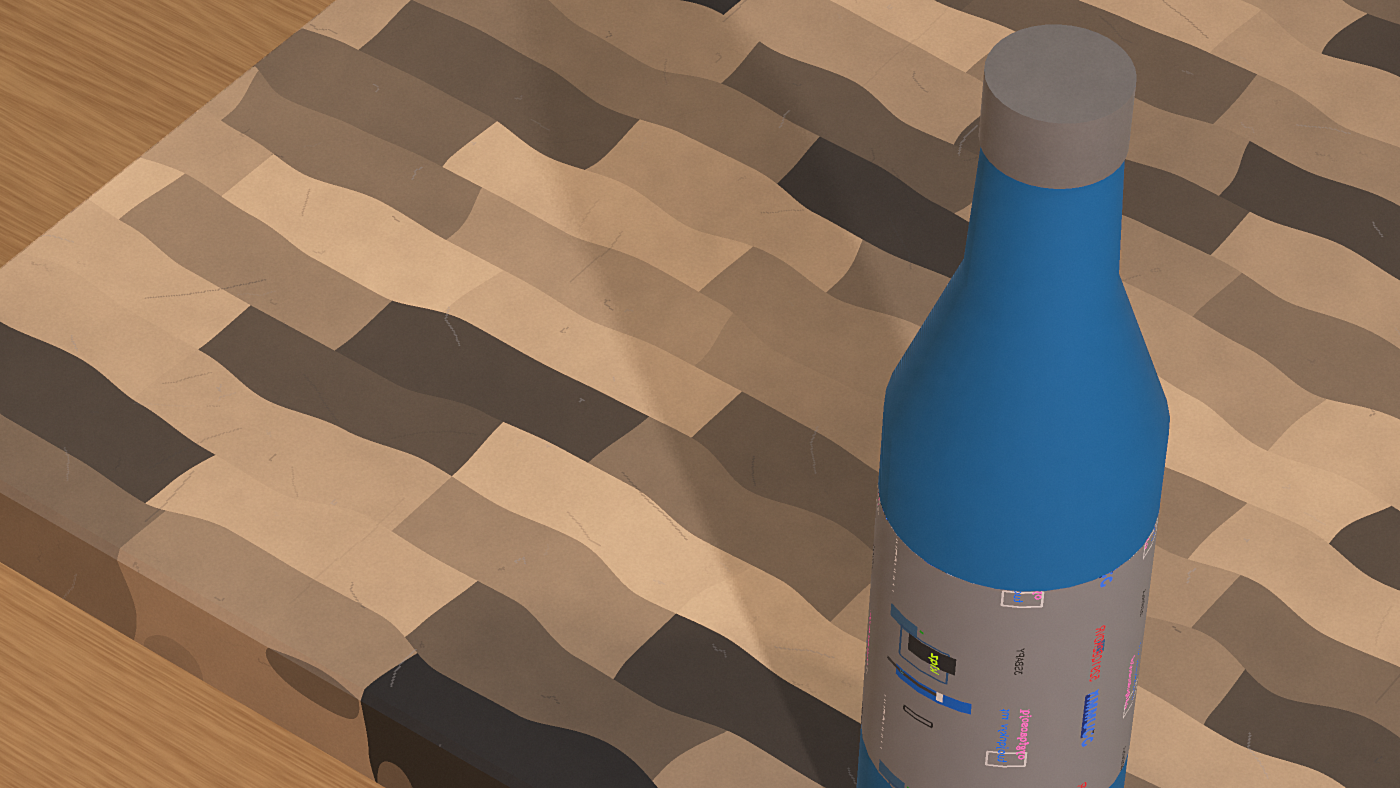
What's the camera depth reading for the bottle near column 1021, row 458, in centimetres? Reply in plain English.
102.2 centimeters or so.
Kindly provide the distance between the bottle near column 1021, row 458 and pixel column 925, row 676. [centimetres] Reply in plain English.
Around 7.0 centimeters, point to point.
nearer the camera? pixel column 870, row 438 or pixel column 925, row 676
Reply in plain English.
The nearer one is pixel column 925, row 676.
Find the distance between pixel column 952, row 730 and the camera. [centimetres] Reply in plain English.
Its depth is about 107.7 centimeters.
